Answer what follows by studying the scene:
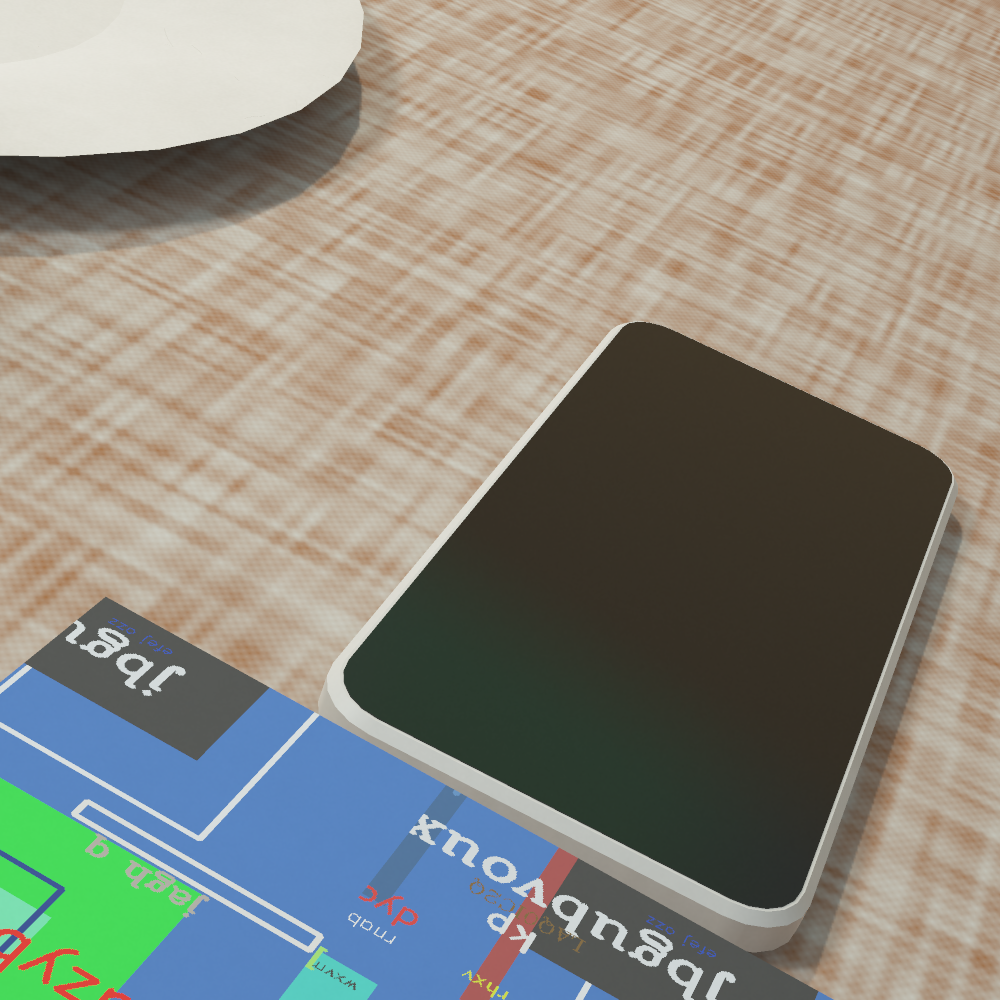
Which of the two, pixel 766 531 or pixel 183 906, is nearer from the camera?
pixel 183 906

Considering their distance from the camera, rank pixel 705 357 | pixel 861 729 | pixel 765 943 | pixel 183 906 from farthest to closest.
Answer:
pixel 705 357, pixel 861 729, pixel 765 943, pixel 183 906

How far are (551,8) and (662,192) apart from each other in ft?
0.36

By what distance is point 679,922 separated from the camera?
0.750 feet

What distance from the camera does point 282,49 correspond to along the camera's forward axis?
45.1 centimetres

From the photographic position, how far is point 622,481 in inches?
13.88

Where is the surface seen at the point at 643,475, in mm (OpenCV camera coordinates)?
(26, -4, 356)

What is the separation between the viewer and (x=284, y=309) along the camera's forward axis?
15.04 inches

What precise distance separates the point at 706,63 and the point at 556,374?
0.687 ft

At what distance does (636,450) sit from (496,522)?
0.144 feet

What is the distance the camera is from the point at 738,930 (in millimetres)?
272

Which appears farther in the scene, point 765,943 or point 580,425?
point 580,425

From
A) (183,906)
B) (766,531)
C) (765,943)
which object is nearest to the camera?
(183,906)

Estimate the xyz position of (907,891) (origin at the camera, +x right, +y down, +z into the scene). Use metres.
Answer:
(0.061, 0.058, 0.298)

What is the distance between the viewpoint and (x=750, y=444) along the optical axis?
37.8 centimetres

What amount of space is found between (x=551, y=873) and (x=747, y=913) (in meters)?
0.05

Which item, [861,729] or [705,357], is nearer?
[861,729]

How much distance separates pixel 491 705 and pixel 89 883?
0.09 metres

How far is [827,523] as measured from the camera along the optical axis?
1.191 ft

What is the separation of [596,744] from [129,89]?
0.638 ft

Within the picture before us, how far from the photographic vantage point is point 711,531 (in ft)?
1.14

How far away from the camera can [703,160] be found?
51.1 cm

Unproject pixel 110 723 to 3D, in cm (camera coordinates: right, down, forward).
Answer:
(-4.4, 2.5, 22.6)
